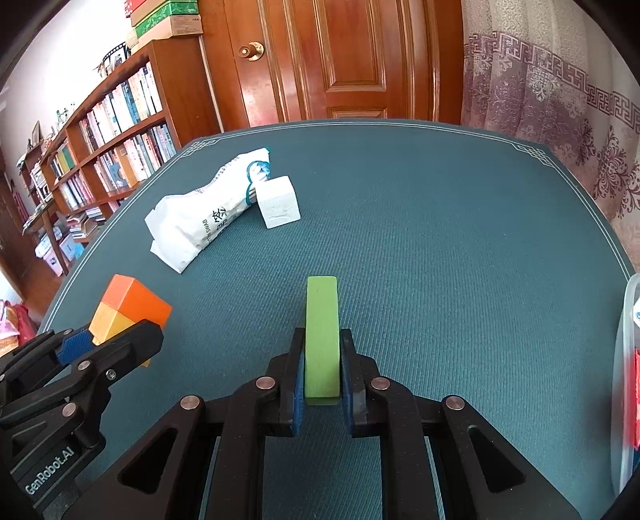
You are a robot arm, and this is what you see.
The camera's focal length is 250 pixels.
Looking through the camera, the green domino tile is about 106 mm away.
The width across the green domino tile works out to 15 mm.
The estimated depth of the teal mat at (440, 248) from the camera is 168 mm.
